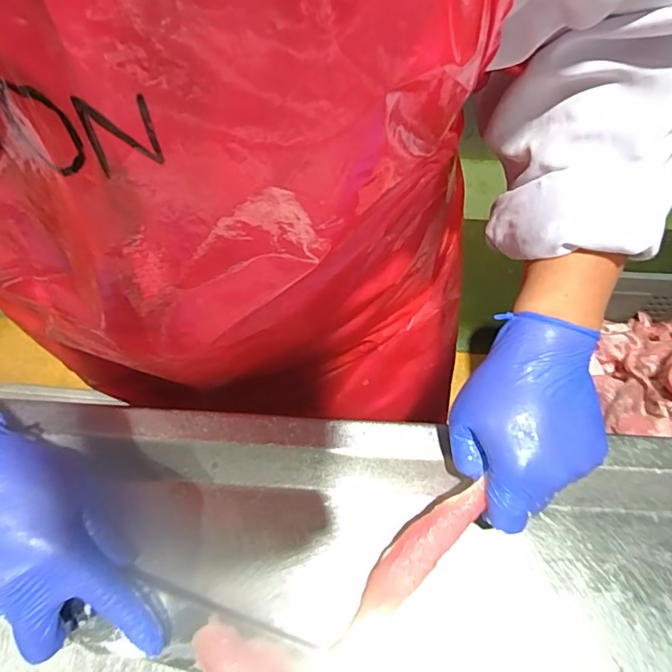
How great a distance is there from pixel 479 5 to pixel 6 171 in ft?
0.62

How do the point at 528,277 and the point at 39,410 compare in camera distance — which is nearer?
the point at 528,277

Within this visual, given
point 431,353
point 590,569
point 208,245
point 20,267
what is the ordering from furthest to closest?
point 431,353
point 590,569
point 20,267
point 208,245

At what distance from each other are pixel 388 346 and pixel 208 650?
0.30m

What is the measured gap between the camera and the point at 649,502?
0.35 meters

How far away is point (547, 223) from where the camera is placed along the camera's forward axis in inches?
11.82

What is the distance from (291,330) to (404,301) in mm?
141

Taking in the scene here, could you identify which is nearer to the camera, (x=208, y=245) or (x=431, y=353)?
(x=208, y=245)

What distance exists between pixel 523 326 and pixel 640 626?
213 millimetres

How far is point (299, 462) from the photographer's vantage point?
0.35 metres

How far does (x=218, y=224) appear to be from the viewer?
210 millimetres

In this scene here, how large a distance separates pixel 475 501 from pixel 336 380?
0.726 ft

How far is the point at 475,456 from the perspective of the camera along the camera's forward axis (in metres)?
0.32

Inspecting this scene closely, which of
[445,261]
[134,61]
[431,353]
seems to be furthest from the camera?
[431,353]

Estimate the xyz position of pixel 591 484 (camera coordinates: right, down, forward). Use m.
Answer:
(0.188, 0.110, 0.355)

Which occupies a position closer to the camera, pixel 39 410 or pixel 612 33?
pixel 612 33

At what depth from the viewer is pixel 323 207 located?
21.3cm

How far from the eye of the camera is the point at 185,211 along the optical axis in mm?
199

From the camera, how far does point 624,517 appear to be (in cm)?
35.5

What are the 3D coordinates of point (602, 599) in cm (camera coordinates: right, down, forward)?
(17.9, 17.8, 32.5)

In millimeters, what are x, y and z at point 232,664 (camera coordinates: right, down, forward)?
(-63, 200, 294)

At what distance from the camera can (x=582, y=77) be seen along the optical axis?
0.949 feet

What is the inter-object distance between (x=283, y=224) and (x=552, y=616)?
12.23 inches
